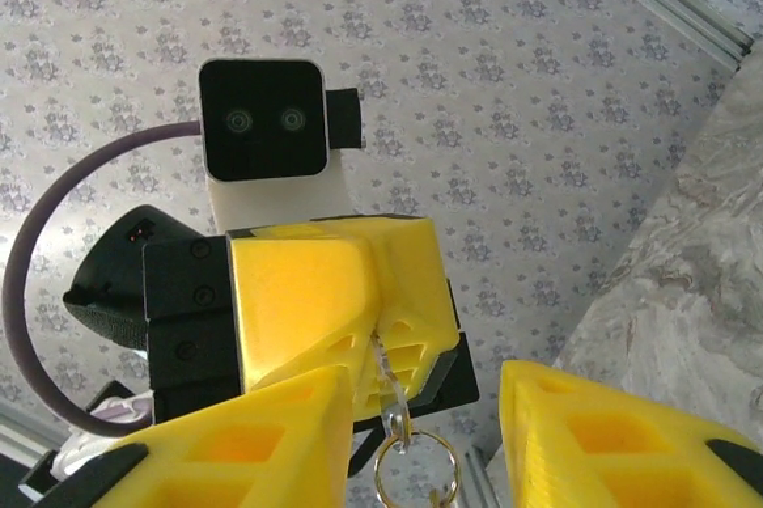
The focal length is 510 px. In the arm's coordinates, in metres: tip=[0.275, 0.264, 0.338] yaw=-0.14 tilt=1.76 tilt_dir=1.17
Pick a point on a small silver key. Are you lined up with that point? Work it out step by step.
Small silver key: pixel (389, 384)
Where the gripper would land if it went straight down: below the picture
Error right in the picture: about -0.009 m
Error up in the picture: about 0.011 m
Picture right, in the arm's axes = (cos(yaw), sin(yaw)) = (cos(-0.14), sin(-0.14)) = (0.990, -0.140)
Picture up, in the arm's axes = (-sin(yaw), cos(yaw)) = (0.140, 0.990)
Move = error right * picture right + error up * picture up = -0.009 * (0.990, -0.140) + 0.011 * (0.140, 0.990) = (-0.007, 0.012) m
Target = tip + move = (0.275, 0.264) + (-0.007, 0.012) = (0.268, 0.276) m
Length of the move = sqrt((-0.007)^2 + 0.012^2) = 0.014 m
Lined up (within 0.02 m)? 0.014 < 0.02, so yes
